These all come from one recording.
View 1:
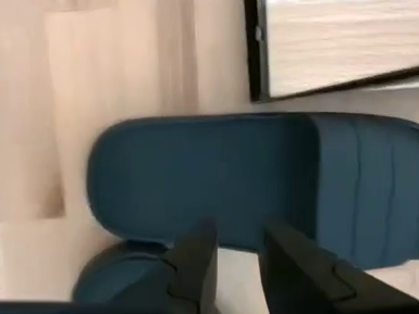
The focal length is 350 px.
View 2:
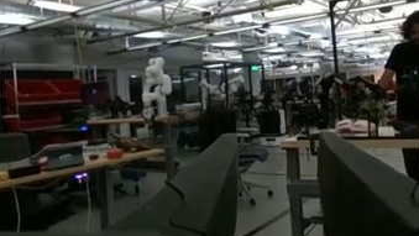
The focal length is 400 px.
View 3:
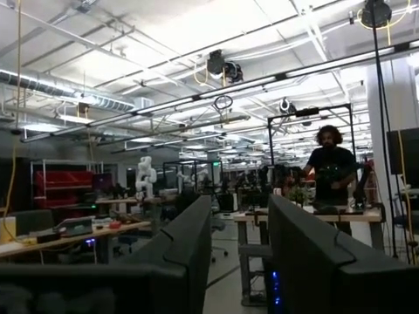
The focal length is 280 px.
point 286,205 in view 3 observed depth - 0.093 m
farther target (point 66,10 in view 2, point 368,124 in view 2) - point 66,10 in view 2
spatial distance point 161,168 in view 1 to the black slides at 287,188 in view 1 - 0.074 m
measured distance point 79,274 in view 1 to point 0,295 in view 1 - 0.056 m
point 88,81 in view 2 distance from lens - 5.126 m
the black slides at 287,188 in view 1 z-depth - 0.203 m
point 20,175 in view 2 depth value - 2.368 m
